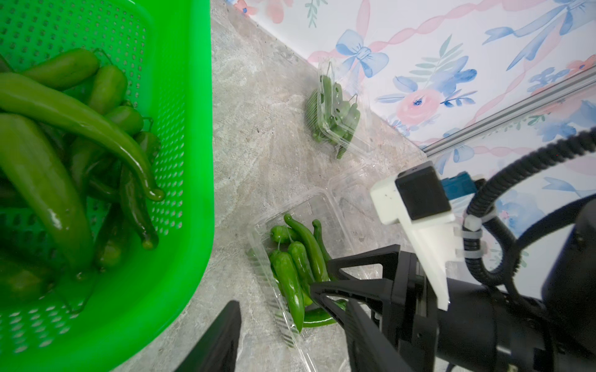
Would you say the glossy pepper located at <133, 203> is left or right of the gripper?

For the glossy pepper located at <133, 203>, it's left.

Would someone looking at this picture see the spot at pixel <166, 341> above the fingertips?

No.

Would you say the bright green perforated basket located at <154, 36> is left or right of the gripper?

For the bright green perforated basket located at <154, 36>, it's left.

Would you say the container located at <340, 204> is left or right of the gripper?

For the container located at <340, 204>, it's right.

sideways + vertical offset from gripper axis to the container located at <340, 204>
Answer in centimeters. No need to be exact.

The in-plane displacement from the gripper axis to the container located at <340, 204> amounts to 8 cm to the right and 10 cm down.

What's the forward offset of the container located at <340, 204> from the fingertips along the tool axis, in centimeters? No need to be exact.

26 cm from the fingertips.

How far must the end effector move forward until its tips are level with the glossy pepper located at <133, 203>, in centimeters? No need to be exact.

8 cm ahead.

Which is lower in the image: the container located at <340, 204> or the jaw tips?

The jaw tips are lower in the image.

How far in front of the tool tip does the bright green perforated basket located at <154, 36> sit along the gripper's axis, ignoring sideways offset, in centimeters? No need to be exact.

I'd say 24 cm.

